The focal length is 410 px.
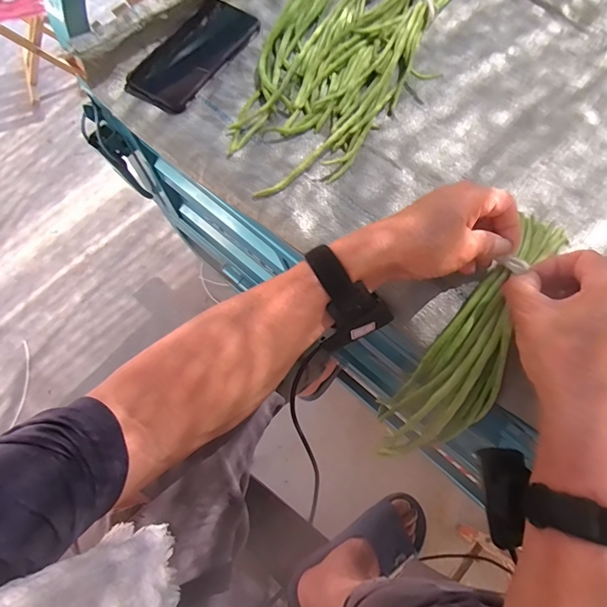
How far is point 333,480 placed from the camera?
3.857 ft

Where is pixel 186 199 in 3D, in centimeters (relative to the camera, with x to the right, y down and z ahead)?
(-20.9, -18.5, 72.6)

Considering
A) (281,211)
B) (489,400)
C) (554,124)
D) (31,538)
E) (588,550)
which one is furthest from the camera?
(554,124)

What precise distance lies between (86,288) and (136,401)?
1.20 meters

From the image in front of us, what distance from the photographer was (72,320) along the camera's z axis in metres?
1.29

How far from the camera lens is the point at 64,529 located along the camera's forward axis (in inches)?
9.36

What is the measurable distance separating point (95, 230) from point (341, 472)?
1.12 m

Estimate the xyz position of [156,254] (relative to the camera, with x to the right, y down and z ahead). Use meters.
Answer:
(-0.491, -0.162, 1.361)

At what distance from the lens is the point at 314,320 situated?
12.73 inches

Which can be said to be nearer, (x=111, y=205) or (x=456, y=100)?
(x=456, y=100)

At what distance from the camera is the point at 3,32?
146.4 centimetres

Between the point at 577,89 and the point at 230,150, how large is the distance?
0.43 metres

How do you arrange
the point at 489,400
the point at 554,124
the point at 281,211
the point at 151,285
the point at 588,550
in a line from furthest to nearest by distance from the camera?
the point at 151,285
the point at 554,124
the point at 281,211
the point at 489,400
the point at 588,550

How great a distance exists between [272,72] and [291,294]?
316 mm

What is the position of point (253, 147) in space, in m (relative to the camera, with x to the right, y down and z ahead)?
(-0.056, -0.174, 0.453)

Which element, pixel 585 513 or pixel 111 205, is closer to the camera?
pixel 585 513

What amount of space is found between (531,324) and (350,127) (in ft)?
0.93

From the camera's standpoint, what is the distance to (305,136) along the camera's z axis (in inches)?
18.15

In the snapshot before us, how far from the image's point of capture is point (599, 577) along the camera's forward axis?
0.783 ft

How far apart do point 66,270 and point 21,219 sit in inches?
10.43

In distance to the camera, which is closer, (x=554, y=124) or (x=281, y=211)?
(x=281, y=211)

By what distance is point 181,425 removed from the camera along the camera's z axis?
29.8cm

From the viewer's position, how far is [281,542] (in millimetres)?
729
